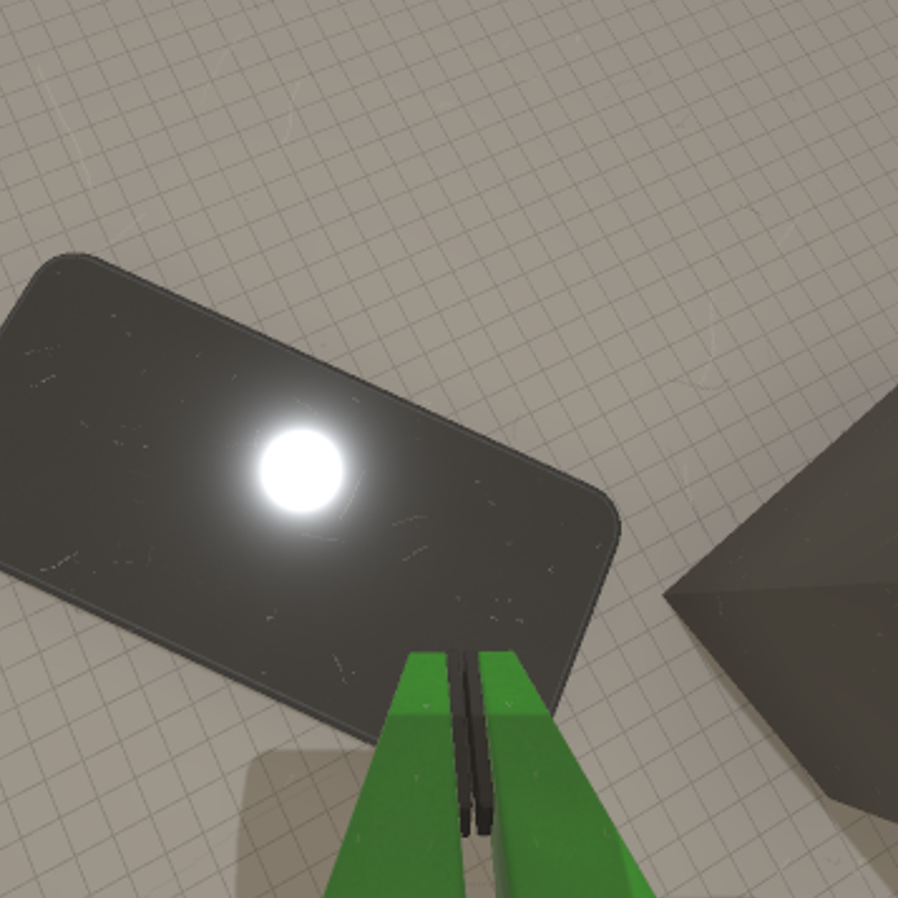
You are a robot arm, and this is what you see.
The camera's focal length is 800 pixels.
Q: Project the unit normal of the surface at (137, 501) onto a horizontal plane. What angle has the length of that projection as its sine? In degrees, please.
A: 0°
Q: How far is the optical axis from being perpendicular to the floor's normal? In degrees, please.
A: 76°
